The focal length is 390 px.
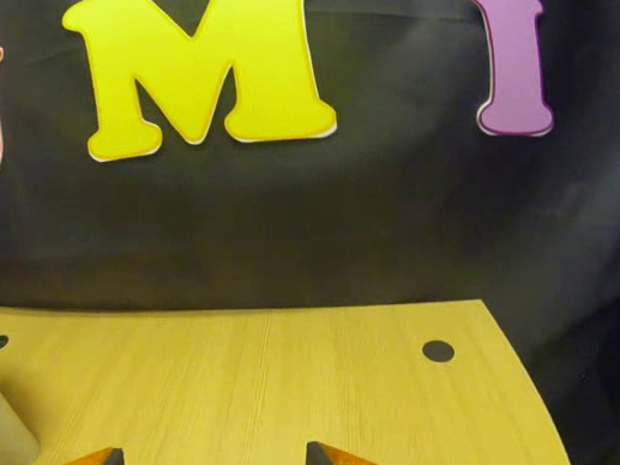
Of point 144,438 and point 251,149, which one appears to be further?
point 251,149

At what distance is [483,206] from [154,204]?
0.527 metres

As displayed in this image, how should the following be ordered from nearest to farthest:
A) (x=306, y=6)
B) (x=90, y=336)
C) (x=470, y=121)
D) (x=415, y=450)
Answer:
(x=415, y=450) → (x=306, y=6) → (x=470, y=121) → (x=90, y=336)

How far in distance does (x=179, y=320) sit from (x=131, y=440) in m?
0.303

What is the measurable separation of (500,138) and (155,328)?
2.295ft

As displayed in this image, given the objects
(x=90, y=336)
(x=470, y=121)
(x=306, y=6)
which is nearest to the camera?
(x=306, y=6)

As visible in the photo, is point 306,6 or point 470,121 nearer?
point 306,6

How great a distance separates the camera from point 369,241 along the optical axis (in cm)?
62.0

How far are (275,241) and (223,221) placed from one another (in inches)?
3.49

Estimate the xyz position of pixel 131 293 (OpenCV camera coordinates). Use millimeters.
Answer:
(-326, 123, 649)

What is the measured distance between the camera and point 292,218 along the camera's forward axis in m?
0.589

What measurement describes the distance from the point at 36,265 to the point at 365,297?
24.56 inches

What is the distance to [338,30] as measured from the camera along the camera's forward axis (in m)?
0.468

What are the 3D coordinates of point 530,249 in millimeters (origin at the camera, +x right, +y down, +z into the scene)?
(417, 20, 638)

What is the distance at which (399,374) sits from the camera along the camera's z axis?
0.535 metres

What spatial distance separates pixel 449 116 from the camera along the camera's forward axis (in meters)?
0.523

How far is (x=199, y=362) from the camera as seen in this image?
1.834 ft

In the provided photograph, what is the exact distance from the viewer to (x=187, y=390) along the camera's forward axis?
49.7 centimetres

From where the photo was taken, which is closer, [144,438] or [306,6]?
[144,438]

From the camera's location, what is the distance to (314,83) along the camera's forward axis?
1.625ft

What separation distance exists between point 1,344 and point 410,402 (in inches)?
30.29

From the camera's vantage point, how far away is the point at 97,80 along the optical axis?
468 mm

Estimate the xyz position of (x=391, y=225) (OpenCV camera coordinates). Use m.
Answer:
(0.130, -0.014, 0.605)
